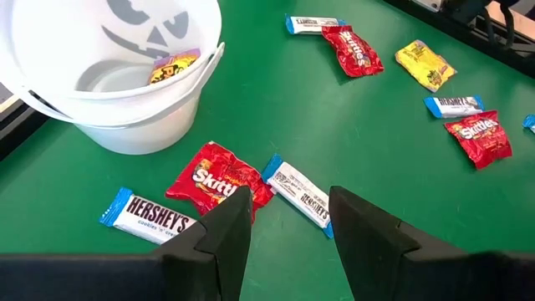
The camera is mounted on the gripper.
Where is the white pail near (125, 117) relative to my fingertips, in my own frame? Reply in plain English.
Should be 101 millimetres to the left, 18 millimetres up and 71 millimetres forward.
